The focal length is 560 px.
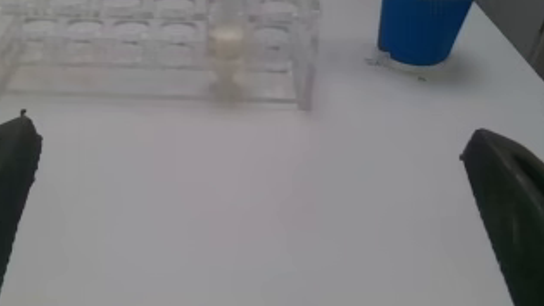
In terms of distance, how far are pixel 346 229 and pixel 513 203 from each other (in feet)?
0.729

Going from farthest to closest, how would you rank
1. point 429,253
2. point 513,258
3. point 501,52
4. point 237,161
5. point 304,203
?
point 501,52 → point 237,161 → point 304,203 → point 429,253 → point 513,258

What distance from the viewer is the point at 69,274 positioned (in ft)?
0.918

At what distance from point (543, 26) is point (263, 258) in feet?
5.093

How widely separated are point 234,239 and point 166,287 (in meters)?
0.049

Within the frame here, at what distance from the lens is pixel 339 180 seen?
0.360 meters

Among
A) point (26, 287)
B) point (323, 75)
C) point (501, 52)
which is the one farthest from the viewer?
point (501, 52)

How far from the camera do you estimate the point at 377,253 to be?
1.035 feet

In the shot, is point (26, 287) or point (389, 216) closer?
point (26, 287)

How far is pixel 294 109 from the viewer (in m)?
0.416

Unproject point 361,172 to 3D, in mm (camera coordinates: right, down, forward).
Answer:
(56, 12, 368)

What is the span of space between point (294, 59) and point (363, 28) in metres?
0.145

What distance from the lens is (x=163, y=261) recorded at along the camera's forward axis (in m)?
0.294

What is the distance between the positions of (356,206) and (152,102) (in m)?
0.165

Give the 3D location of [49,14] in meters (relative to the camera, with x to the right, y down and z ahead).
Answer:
(-0.156, -0.097, 0.378)

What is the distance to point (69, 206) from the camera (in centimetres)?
31.7

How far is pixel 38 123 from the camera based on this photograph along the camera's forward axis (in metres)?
0.373

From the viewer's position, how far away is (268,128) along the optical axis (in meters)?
0.395

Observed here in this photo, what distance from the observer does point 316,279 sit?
29.6 centimetres

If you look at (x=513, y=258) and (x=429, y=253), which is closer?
(x=513, y=258)

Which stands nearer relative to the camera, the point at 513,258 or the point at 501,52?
the point at 513,258

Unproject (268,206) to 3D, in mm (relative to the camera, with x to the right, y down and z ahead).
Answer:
(-3, 32, 335)
